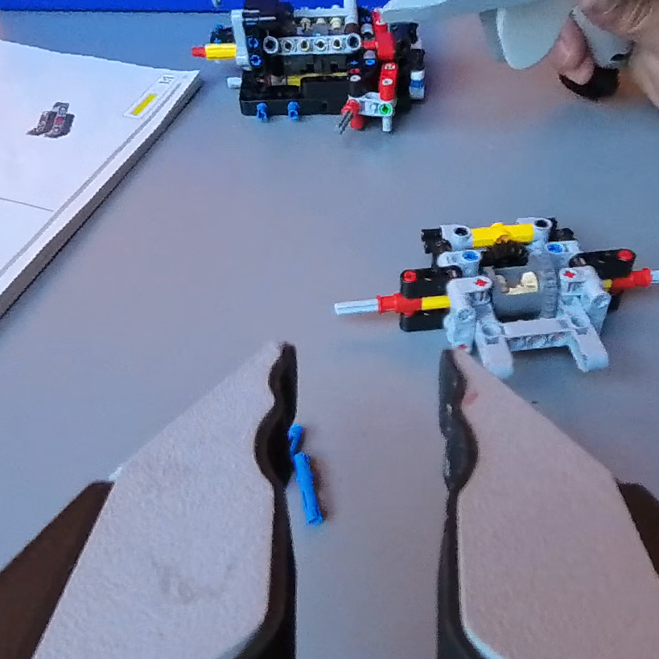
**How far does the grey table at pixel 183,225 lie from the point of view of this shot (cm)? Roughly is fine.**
30 centimetres.

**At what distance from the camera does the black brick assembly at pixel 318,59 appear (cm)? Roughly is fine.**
36 centimetres.

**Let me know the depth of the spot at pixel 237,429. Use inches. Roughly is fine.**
4 inches.

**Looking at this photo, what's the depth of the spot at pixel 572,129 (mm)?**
351 millimetres.

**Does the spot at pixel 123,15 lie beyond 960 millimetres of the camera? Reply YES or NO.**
NO.

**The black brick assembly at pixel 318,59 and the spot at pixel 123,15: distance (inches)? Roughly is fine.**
6 inches.

